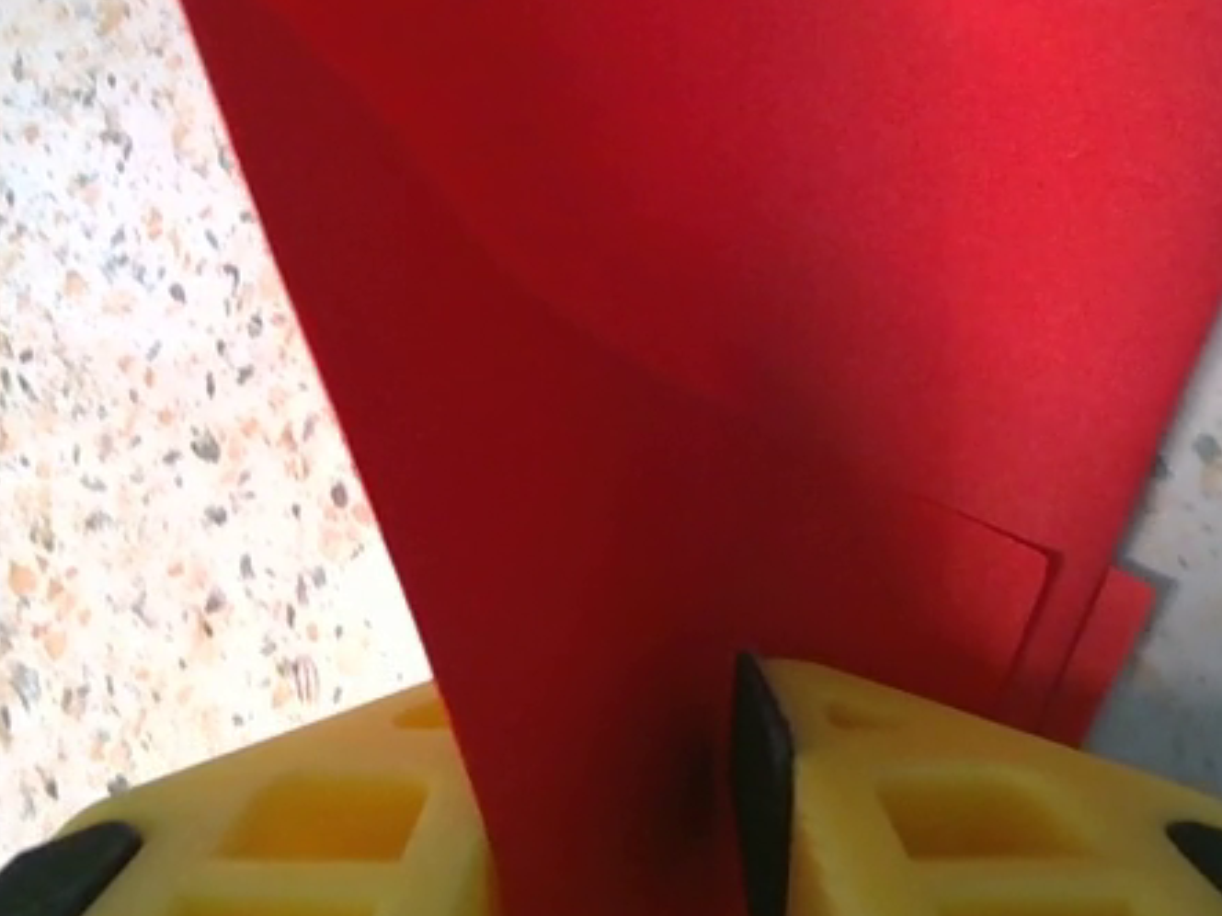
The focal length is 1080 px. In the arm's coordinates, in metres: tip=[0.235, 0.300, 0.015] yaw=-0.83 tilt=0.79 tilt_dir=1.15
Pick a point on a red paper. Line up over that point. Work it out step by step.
Red paper: at (765, 64)
Going straight down, the gripper lands at: (646, 713)
Error right in the image ≈ 0.011 m
Error up in the image ≈ 0.061 m
Image right, in the arm's axes = (cos(yaw), sin(yaw)) = (cos(-0.83), sin(-0.83)) = (0.675, -0.738)
Image up, in the arm's axes = (-sin(yaw), cos(yaw)) = (0.738, 0.675)
Move = error right · image right + error up · image up = 0.011 · (0.675, -0.738) + 0.061 · (0.738, 0.675) = (0.052, 0.033) m
New position = tip + move = (0.235, 0.300) + (0.052, 0.033) = (0.287, 0.333) m
Distance to move = √(0.052² + 0.033²) = 0.062 m
Lined up already (within 0.02 m)? 0.062 ≥ 0.02, so no
